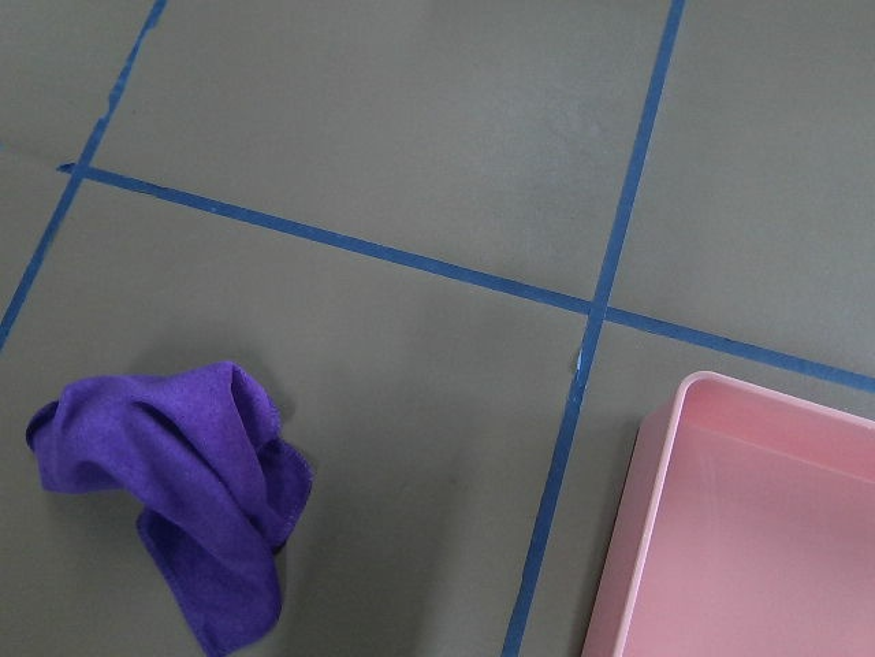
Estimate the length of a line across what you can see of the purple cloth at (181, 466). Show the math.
Real size ≈ 15.1 cm
Edge pixels: (95, 378), (273, 560)
Size in the image = sqrt((273 - 95)^2 + (560 - 378)^2) = 255 px
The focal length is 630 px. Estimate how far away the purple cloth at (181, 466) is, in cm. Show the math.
Depth = focal length * real size / size in the image = 630 * 15.1 / 255 = 37.3 cm
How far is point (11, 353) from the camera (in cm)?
45.3
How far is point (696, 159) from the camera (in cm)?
46.2
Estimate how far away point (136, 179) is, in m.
0.481
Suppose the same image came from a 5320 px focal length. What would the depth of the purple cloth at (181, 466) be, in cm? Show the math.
Depth = focal length * real size / size in the image = 5320 * 15.1 / 255 = 315.0 cm
